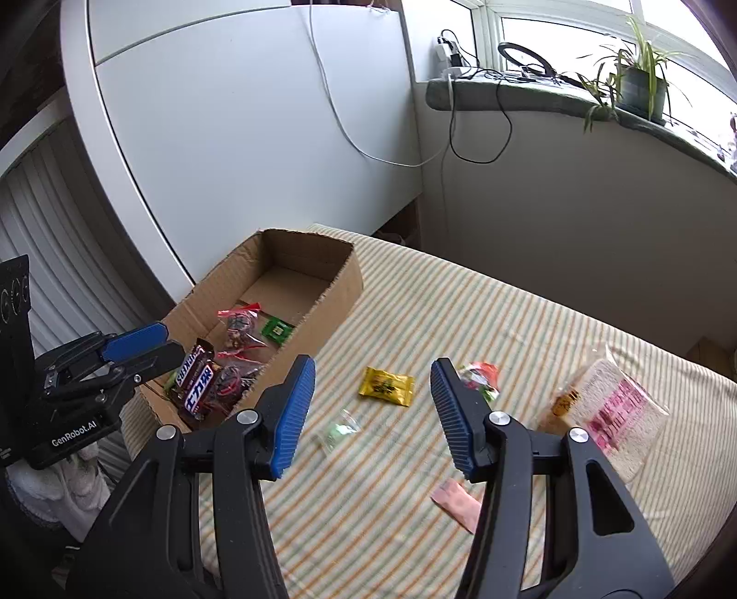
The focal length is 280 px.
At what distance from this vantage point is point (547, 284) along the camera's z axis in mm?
638

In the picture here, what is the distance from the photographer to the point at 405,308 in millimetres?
304

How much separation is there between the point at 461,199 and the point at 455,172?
2.91 inches

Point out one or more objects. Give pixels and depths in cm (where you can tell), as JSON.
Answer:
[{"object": "pink sachet", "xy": [458, 502], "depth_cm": 15.8}, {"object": "wafer pack", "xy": [604, 409]}, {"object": "small clear green candy", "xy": [338, 431]}, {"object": "yellow candy", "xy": [387, 386], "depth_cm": 23.4}, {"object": "white cabinet", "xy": [258, 138], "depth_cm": 34.6}, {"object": "open cardboard box", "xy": [341, 281], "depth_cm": 27.2}]

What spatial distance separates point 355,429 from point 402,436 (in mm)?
40

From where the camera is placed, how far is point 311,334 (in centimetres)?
25.1

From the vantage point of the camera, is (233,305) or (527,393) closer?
(527,393)

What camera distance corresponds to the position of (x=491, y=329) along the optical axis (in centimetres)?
26.5

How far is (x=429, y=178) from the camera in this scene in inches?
27.32

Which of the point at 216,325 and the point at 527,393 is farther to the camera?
the point at 216,325

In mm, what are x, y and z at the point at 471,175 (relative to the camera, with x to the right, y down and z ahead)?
(243, -275, 607)

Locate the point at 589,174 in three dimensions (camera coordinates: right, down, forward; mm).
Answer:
(448, -236, 412)

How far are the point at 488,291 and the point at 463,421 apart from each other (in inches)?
9.87

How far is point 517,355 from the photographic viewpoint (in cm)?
23.8

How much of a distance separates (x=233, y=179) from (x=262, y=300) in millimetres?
178

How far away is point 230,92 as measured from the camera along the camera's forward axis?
0.278 meters

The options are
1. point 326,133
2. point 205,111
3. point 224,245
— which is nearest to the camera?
point 205,111

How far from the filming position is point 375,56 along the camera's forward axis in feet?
1.415
